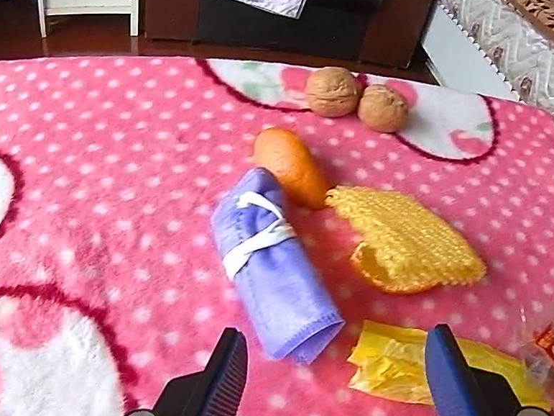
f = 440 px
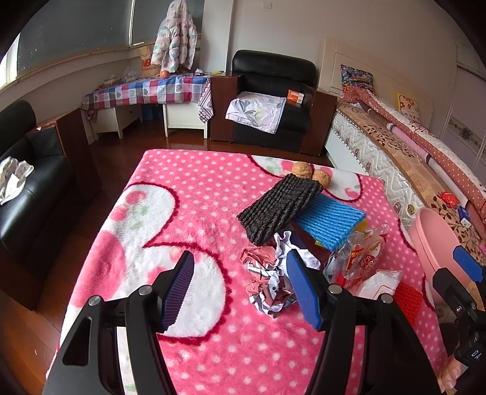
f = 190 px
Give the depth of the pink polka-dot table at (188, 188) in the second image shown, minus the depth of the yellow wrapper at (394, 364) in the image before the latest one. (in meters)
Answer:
0.113
